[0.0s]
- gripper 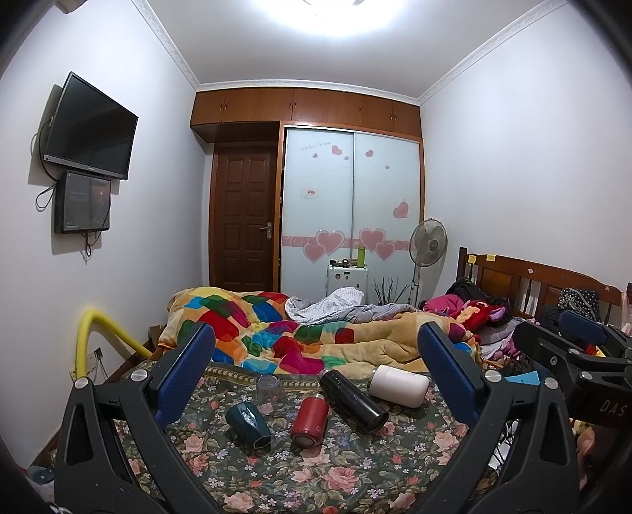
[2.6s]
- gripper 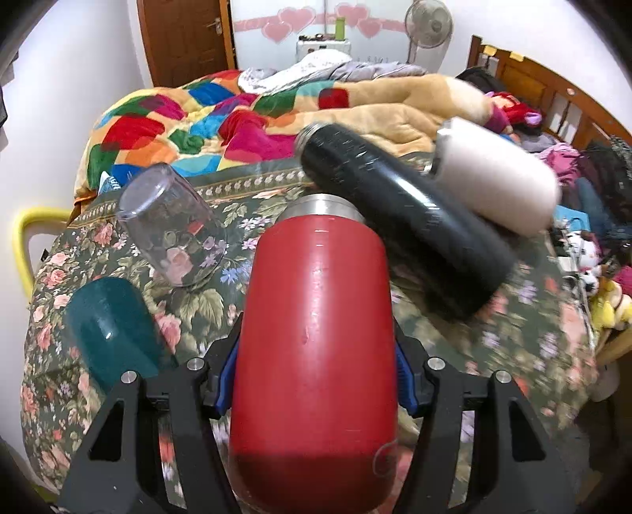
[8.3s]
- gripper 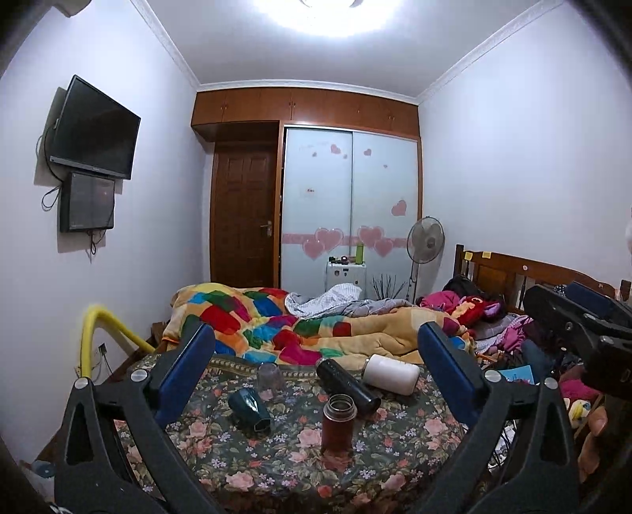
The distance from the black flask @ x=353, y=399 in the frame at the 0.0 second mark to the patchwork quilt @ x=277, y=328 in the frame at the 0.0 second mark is 0.655 meters.
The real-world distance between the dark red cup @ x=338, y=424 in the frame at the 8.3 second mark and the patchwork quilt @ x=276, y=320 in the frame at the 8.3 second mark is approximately 0.818 meters.
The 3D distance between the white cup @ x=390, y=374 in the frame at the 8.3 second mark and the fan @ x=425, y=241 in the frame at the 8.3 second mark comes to 1.695 meters.
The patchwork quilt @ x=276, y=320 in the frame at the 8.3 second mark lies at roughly 1.118 meters from the camera.
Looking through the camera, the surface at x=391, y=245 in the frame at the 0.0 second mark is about 2.451 meters away.
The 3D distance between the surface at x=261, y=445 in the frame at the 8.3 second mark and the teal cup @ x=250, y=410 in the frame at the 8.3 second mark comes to 0.078 meters.
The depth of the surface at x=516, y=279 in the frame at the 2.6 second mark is 0.172 meters.
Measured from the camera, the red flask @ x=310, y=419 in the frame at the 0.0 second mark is 0.387 meters away.
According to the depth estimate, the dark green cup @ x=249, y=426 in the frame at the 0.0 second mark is 0.357 meters from the camera.
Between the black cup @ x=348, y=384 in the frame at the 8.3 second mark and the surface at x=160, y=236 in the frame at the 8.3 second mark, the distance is 2.001 meters.
